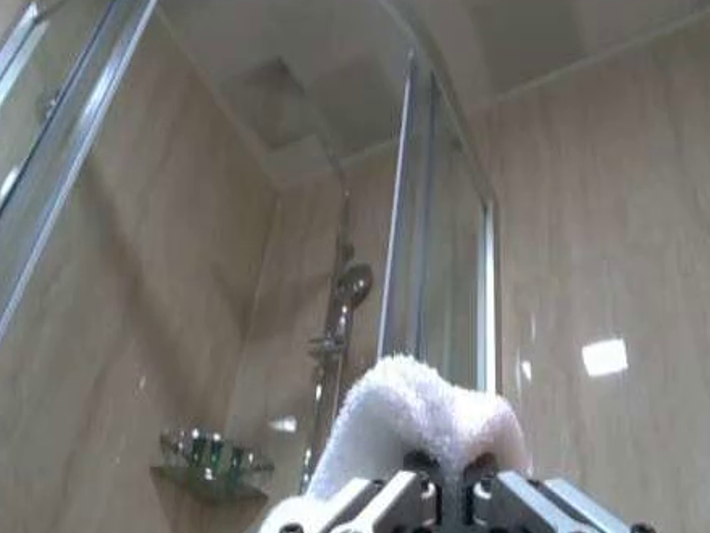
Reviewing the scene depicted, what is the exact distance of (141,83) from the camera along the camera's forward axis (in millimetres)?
1593

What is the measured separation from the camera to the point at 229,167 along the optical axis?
1.842 m

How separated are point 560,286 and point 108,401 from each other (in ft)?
3.617

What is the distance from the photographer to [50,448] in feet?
3.901

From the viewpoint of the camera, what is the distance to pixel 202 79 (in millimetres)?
1796

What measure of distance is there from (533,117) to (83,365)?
1.281 m

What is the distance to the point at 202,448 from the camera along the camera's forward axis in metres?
1.382

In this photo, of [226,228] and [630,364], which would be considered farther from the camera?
[226,228]

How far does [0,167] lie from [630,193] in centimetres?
140.7

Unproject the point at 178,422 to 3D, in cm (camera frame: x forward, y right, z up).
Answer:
(146.7, -46.9, -31.6)

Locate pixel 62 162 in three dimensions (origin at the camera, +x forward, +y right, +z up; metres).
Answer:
(0.867, -0.443, 0.119)

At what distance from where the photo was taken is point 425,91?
1.210m

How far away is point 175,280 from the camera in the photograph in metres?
1.556

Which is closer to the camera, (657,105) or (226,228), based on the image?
(657,105)

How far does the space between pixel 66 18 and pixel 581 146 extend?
4.200 feet

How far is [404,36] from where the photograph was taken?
3.859 feet

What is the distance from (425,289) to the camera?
0.998m

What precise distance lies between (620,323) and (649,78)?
0.590 m

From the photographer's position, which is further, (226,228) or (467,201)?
(226,228)

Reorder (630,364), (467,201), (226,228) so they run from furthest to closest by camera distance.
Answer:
(226,228) → (467,201) → (630,364)

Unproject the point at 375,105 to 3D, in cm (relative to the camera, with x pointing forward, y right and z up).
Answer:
(172.6, 7.2, 39.2)

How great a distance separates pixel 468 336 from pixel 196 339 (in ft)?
2.722

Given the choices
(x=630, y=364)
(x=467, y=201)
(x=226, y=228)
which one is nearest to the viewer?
(x=630, y=364)
